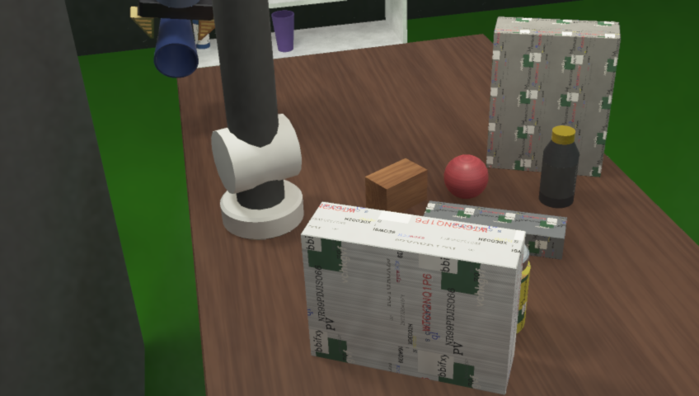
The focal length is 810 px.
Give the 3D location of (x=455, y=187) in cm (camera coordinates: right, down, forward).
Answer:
(14.5, -1.4, 111.1)

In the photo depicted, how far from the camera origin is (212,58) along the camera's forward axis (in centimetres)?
247.7

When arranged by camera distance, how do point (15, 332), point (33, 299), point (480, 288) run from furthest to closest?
point (33, 299) > point (15, 332) > point (480, 288)

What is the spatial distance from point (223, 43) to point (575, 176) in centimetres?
49.9

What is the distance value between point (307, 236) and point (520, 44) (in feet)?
1.562

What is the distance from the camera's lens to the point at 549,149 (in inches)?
42.57

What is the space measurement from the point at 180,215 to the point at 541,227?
1561mm

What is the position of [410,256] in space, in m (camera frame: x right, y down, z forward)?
(0.058, 0.056, 0.769)

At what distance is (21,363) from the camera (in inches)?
32.32

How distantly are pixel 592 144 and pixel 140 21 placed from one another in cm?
69.4

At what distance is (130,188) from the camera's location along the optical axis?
8.308ft

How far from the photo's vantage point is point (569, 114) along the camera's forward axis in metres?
1.134

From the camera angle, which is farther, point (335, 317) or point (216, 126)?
point (216, 126)

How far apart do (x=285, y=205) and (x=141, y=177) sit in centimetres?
161.8

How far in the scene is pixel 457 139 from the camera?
128.8 cm

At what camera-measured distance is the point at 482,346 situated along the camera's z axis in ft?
2.619

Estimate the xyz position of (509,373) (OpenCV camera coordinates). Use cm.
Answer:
(16.8, 18.3, 84.5)

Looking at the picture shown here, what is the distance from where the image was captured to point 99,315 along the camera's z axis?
4.386 ft

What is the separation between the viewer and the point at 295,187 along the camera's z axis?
111.6 cm

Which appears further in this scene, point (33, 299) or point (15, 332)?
point (33, 299)

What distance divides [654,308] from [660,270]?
3.06 inches

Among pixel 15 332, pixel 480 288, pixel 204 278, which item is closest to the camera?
pixel 480 288
